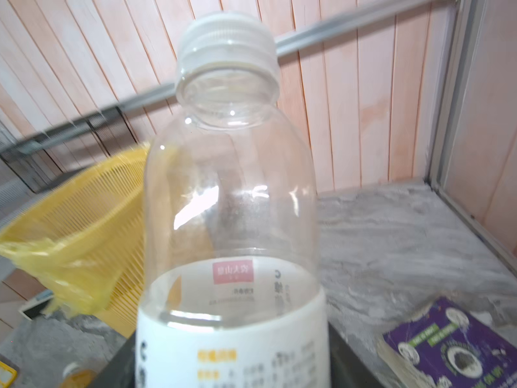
What's the planar correction from the current tool axis to the purple book near (476, 349), in millimetres?

Right by 302 millimetres / down by 197 millimetres

How far should the end effector advance along its axis to be level with the purple book near (476, 349), in millimetres?

About 92 millimetres

